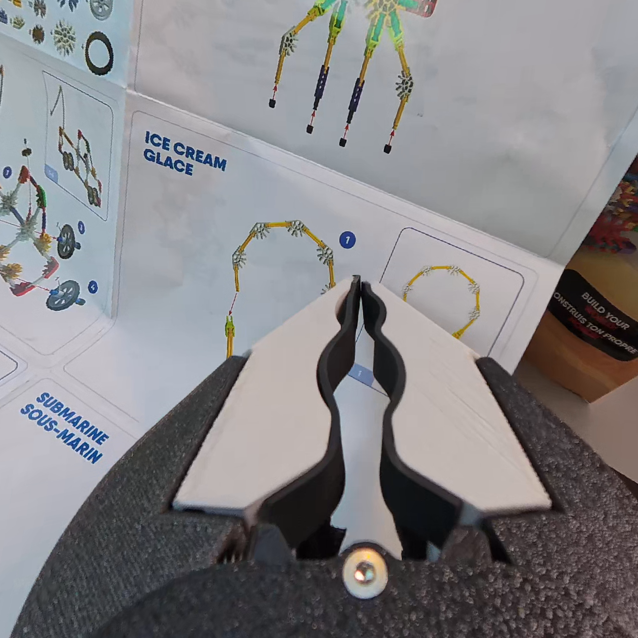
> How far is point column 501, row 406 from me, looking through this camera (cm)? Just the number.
7.8
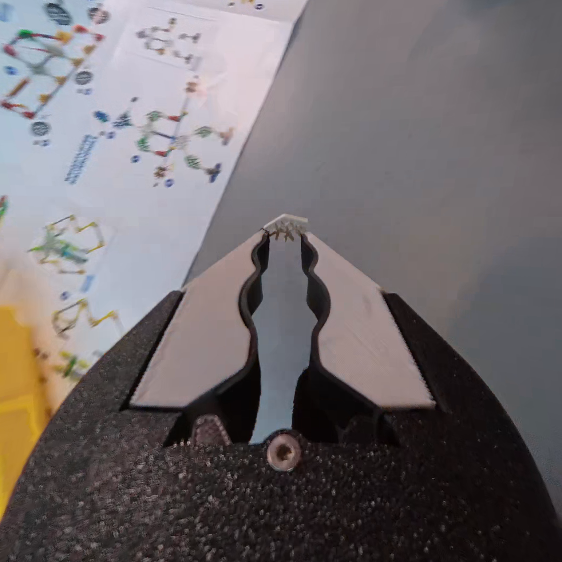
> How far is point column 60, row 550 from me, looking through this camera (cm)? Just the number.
4.4
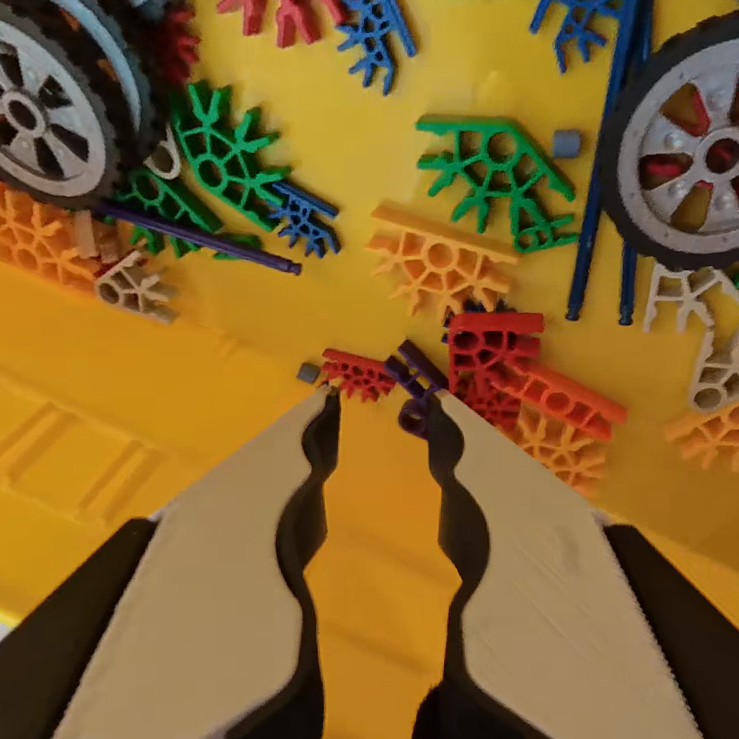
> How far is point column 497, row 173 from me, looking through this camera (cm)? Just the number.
15.3
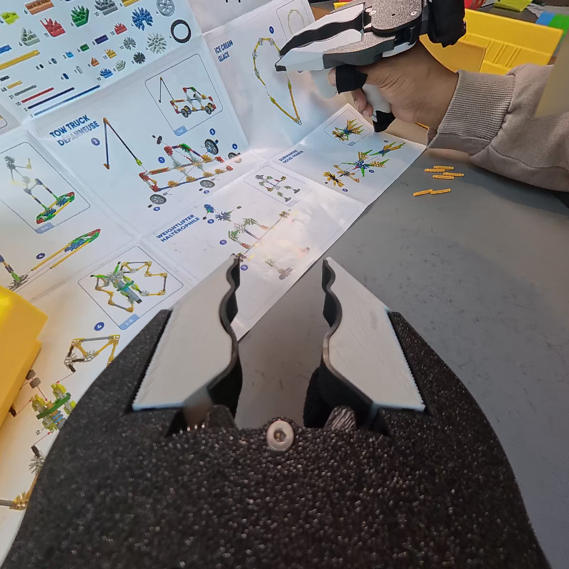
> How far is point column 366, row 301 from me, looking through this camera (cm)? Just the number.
9.9
